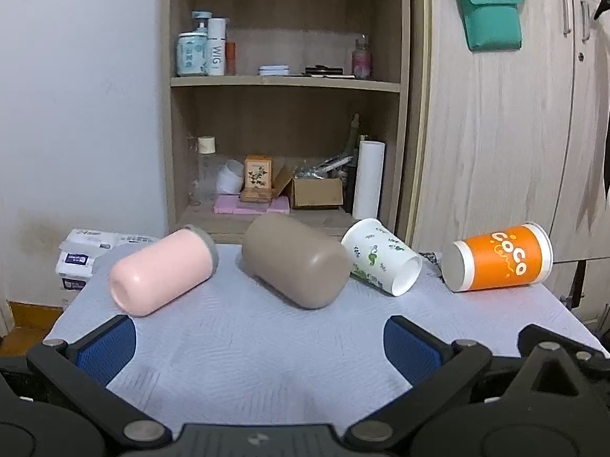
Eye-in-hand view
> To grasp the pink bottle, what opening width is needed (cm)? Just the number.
5.8
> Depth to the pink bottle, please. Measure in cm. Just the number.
35.1
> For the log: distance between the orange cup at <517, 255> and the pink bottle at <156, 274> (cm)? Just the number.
40.0
